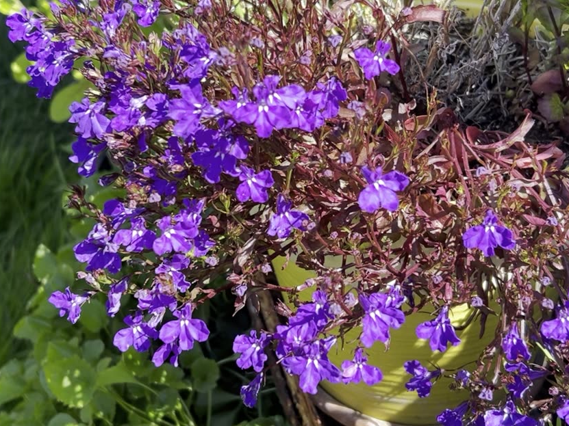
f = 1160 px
How wide should I open the fingers to get around the lobelia flower at x=381, y=316? 17 mm.
Give an estimate of the distance between the yellow flower pot at x=406, y=338 and the lobelia flower at x=381, y=316. 82 mm.
Of the two, the lobelia flower at x=381, y=316 and the yellow flower pot, which one is farther back? The yellow flower pot.
